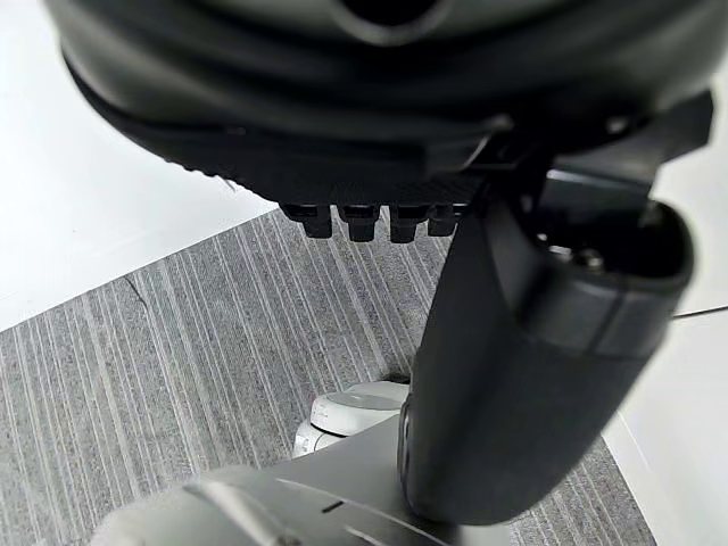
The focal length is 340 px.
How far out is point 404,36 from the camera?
0.130ft

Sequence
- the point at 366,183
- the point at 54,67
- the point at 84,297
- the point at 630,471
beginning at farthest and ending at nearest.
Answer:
the point at 84,297
the point at 630,471
the point at 54,67
the point at 366,183

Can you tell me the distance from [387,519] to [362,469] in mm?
32

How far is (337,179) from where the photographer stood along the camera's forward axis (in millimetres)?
60

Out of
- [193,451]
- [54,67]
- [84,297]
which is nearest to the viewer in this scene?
[54,67]

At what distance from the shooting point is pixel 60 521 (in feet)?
1.882

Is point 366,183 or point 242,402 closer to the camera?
point 366,183

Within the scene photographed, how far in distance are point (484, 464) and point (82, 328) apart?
79.8 centimetres

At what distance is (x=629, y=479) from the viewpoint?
1.638ft

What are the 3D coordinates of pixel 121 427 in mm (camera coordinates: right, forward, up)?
(-451, 589, -236)

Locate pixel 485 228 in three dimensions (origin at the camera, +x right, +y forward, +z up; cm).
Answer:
(1.7, 5.4, 1.0)

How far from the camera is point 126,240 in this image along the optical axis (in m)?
0.571

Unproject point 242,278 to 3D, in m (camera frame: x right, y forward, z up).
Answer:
(-0.249, 0.614, 0.023)

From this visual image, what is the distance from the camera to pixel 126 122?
0.052m

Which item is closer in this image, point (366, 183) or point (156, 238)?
point (366, 183)

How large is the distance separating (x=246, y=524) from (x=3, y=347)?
88.1cm

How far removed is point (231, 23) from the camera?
0.040 metres

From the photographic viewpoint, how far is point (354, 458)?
0.140m

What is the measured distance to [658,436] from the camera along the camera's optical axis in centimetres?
38.9

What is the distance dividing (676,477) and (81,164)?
78.5 cm

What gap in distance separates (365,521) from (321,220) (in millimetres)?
97

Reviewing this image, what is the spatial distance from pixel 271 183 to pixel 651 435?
1.684 feet

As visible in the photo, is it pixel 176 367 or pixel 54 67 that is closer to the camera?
pixel 54 67
